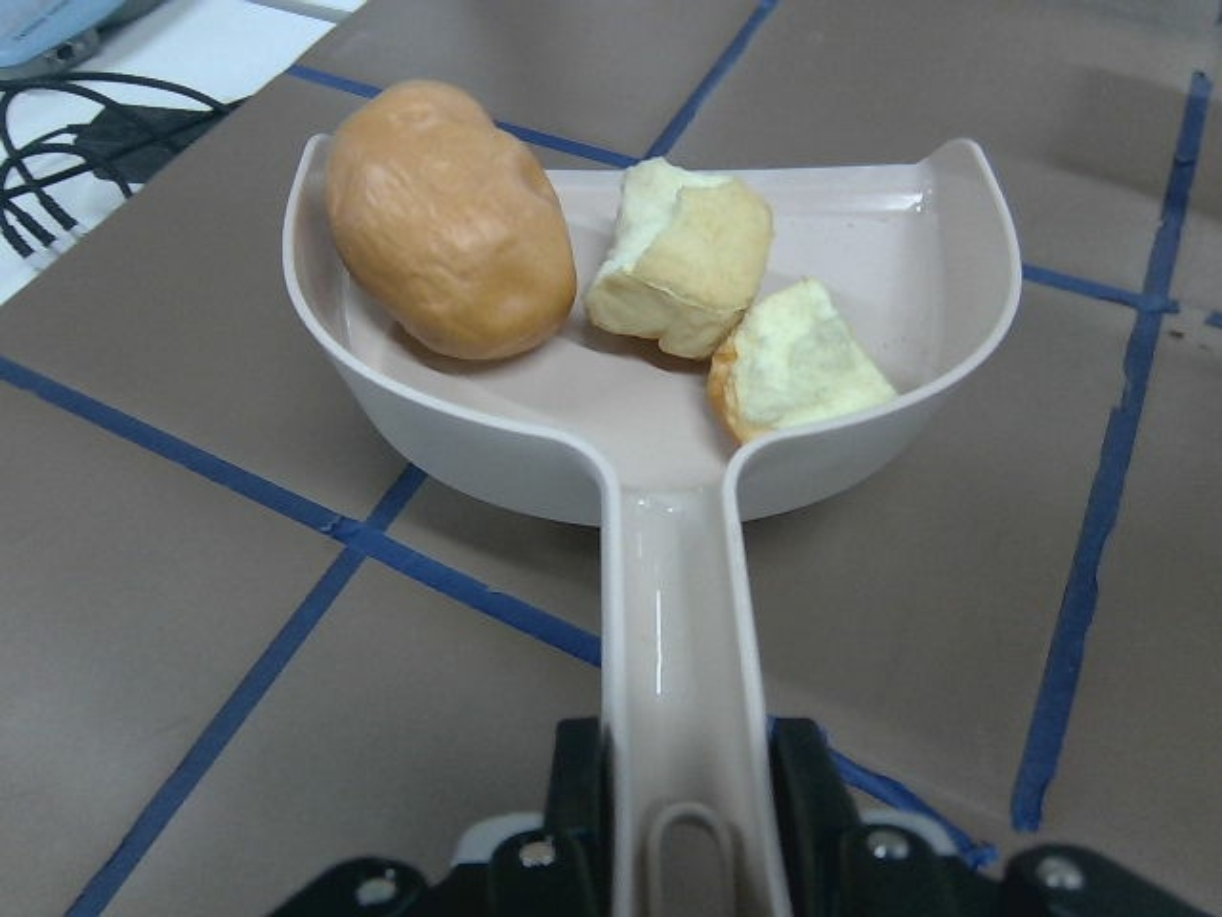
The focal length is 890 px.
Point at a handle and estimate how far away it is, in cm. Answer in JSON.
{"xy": [697, 849], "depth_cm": 13.6}
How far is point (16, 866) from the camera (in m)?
0.314
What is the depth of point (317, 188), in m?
0.254
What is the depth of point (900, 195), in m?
0.295
